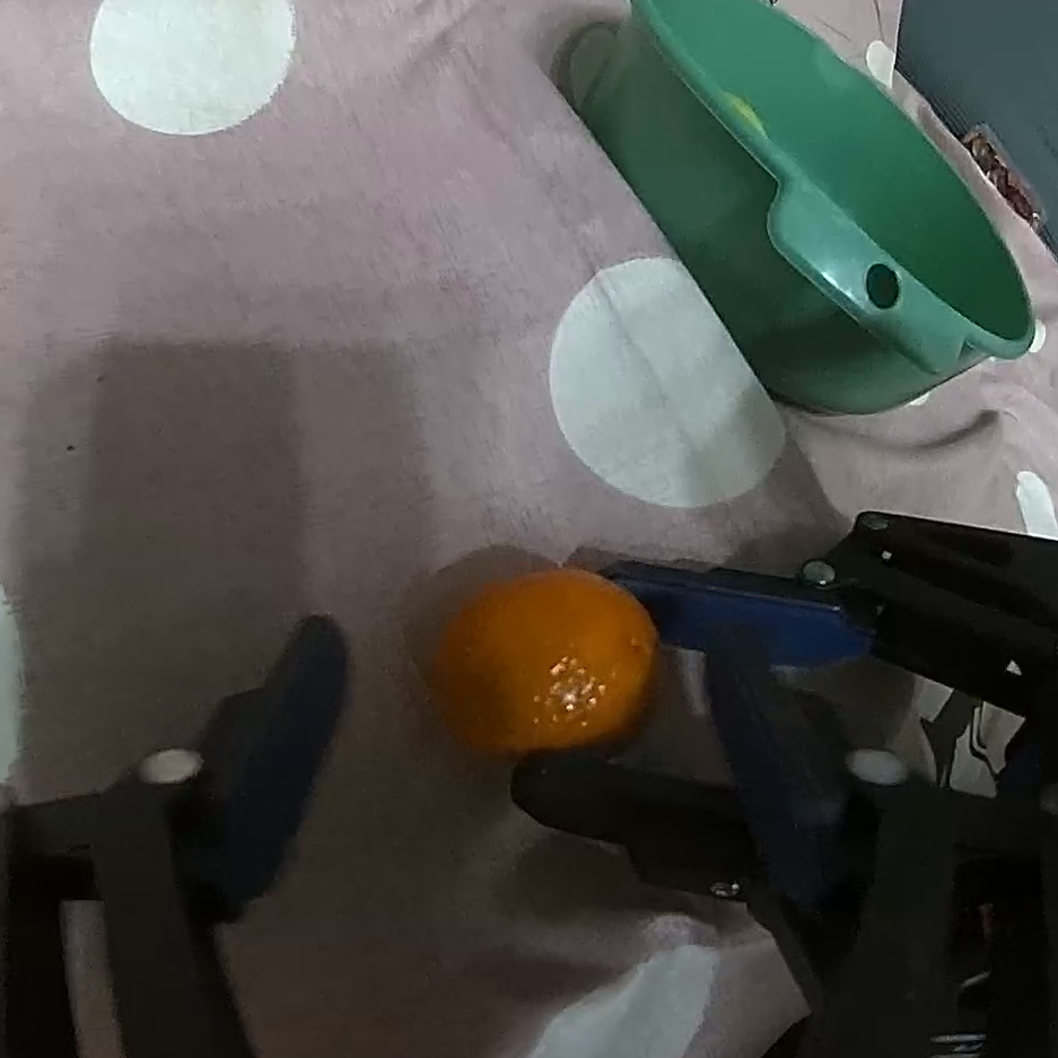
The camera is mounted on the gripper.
**Is the orange at x=543, y=662 narrow enough relative to a 0.029 m gripper opening? (Y/N)**
N.

**Which side of the image would the green plastic container at x=845, y=254 move toward on its way to the orange at x=543, y=662, the left or the right?**
Left.

**Compared to the orange at x=543, y=662, which way vertically is the green plastic container at x=845, y=254 in the image, down or up?**
Up.

